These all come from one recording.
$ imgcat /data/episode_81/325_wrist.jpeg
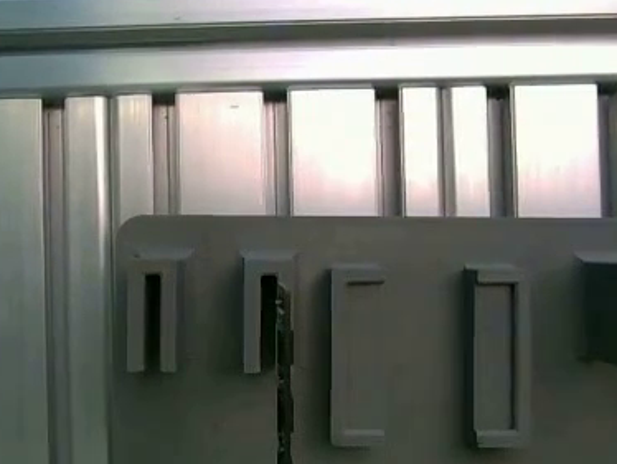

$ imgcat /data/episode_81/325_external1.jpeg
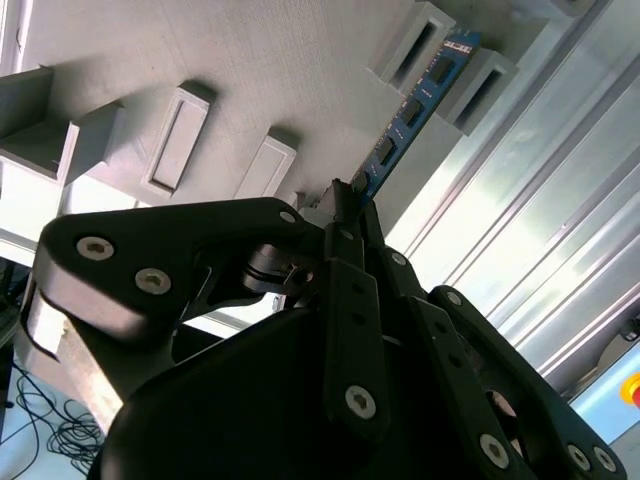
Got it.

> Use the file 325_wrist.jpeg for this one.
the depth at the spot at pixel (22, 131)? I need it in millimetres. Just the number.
223
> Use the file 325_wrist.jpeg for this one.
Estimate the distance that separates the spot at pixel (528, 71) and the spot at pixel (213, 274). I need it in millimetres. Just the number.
133
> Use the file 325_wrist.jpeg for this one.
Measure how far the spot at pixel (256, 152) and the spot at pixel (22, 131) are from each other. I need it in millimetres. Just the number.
84
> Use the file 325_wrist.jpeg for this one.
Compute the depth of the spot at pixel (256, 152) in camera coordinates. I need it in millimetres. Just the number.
231
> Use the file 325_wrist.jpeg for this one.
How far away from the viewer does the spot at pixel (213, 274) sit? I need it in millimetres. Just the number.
222
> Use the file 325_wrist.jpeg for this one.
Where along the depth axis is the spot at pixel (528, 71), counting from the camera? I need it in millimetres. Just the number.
241
